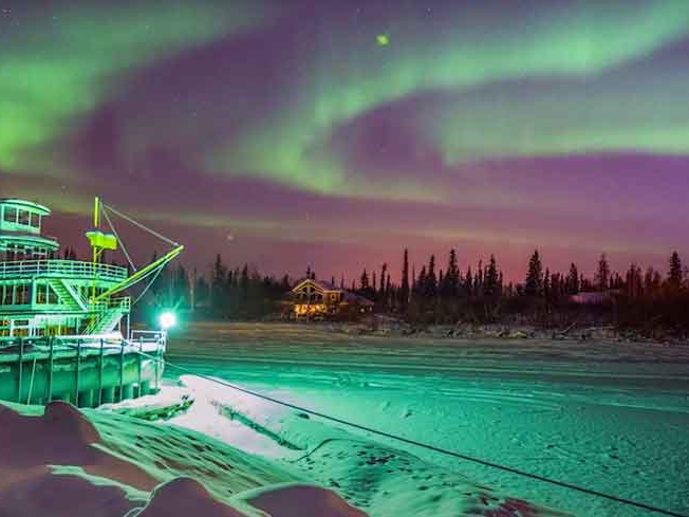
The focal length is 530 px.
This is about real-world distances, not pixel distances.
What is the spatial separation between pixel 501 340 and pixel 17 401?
192 ft

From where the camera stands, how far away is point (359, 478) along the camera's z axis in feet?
42.5

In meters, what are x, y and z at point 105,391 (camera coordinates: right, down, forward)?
(-10.02, 5.58, 22.09)

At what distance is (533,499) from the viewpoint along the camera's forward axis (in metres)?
12.4

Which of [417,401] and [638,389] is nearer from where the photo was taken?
[417,401]

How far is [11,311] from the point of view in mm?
29652

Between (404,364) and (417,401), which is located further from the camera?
(404,364)

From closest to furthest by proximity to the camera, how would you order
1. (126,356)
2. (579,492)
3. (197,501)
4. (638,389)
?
1. (197,501)
2. (579,492)
3. (126,356)
4. (638,389)

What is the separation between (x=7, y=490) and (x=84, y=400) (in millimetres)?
17598

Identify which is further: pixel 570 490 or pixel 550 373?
pixel 550 373

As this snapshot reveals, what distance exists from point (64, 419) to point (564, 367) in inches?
1503

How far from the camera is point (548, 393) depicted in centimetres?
2752

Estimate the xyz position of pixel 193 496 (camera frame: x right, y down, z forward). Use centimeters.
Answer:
(-130, 206, 459)

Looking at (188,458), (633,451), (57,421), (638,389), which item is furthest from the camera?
(638,389)

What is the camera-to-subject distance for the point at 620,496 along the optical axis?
13052mm

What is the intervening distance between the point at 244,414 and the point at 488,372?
20907 millimetres

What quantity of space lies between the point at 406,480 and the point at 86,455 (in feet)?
27.0

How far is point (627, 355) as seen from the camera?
1942 inches

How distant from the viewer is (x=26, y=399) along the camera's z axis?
18225 mm

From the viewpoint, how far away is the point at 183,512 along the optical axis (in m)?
4.46

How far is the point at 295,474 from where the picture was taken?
12.6 metres

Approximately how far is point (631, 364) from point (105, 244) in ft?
130

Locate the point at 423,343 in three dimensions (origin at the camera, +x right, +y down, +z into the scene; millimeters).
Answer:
(9500, 10232, 64680)
